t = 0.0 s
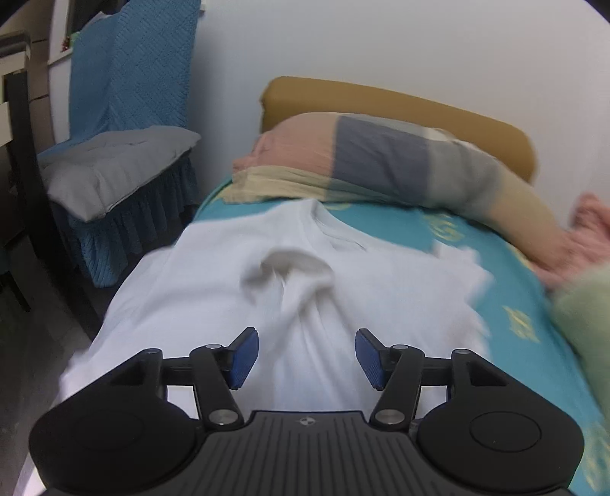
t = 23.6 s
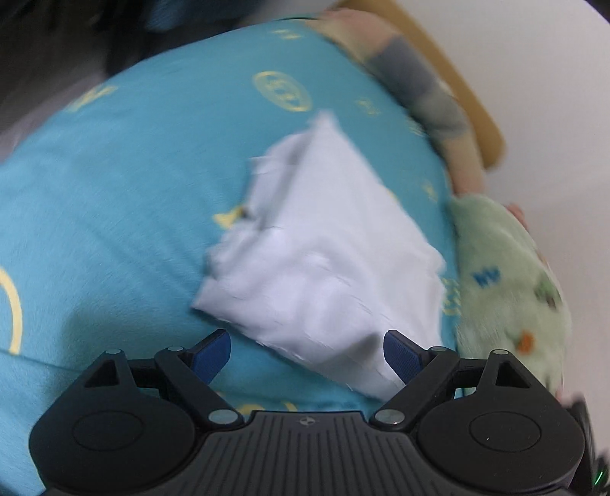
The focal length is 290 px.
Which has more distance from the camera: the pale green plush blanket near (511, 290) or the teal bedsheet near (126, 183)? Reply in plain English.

The more distant is the pale green plush blanket.

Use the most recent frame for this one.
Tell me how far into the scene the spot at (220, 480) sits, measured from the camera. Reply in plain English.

Maybe 0.039m.

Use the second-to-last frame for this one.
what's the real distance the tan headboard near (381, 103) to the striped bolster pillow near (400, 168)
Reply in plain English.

roughly 0.339m

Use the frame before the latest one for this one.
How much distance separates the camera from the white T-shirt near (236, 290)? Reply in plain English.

0.220m.

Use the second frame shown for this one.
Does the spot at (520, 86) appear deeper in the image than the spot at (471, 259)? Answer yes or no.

Yes.

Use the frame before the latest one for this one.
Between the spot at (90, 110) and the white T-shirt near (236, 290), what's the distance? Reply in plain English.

Looks like 1.266m.

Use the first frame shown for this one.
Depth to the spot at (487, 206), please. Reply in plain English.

I'd estimate 0.436m.

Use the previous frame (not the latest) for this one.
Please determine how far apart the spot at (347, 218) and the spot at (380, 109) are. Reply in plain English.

It comes to 0.437m.

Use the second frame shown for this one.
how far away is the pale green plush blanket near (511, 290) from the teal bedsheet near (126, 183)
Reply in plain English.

Around 0.612m, point to point.

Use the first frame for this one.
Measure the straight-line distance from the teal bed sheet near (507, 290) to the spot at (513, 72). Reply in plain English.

They're about 0.779m apart.

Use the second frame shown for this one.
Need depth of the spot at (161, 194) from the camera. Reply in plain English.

0.176m from the camera.

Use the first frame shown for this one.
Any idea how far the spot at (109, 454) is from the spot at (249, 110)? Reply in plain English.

Looks like 1.016m.

